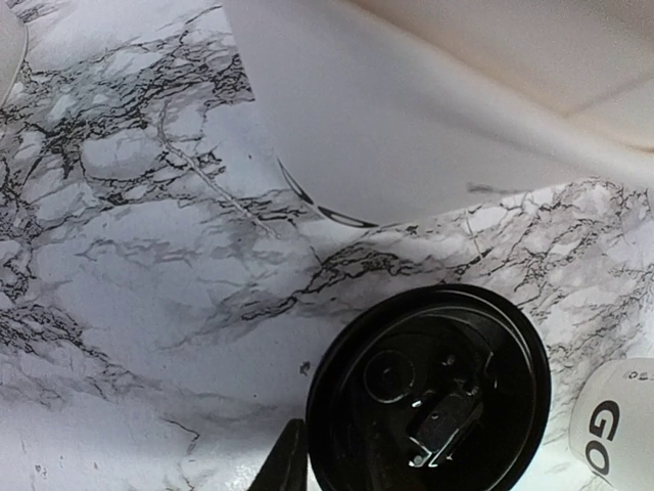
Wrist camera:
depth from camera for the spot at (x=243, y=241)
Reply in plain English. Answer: From the viewpoint of this photo, the spot at (x=243, y=241) is 124 mm away.
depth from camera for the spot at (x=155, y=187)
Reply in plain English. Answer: From the viewpoint of this photo, the spot at (x=155, y=187) is 122 mm away.
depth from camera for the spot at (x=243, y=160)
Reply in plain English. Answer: From the viewpoint of this photo, the spot at (x=243, y=160) is 128 mm away.
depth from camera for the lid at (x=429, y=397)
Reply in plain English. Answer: From the viewpoint of this photo, the lid at (x=429, y=397) is 110 mm away.
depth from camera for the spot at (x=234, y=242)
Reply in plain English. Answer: From the viewpoint of this photo, the spot at (x=234, y=242) is 124 mm away.
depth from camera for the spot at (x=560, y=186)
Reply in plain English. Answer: From the viewpoint of this photo, the spot at (x=560, y=186) is 145 mm away.
